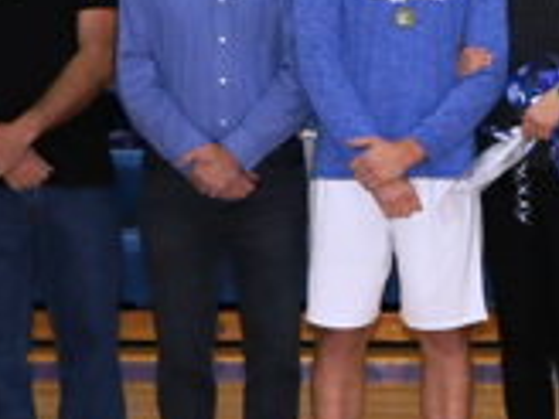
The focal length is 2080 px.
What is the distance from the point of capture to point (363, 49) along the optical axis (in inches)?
173

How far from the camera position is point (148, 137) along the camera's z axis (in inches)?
176

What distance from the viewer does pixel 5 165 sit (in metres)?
4.46

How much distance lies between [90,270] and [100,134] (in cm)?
30

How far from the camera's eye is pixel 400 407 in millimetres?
6462

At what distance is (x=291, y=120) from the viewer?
4.43 m

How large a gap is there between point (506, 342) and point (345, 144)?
585mm

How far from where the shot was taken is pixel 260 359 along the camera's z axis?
15.0 feet

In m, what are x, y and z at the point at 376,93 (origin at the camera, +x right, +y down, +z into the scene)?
(0.20, -0.24, 4.38)

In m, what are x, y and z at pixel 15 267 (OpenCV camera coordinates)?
(-0.58, 0.13, 4.60)

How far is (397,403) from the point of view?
6.53 metres

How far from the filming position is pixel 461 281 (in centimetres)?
444

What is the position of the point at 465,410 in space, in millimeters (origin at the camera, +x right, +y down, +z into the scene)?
(405, 438, 4549)

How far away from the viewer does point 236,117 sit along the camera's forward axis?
4.44 metres

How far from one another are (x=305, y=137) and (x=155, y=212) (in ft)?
1.36
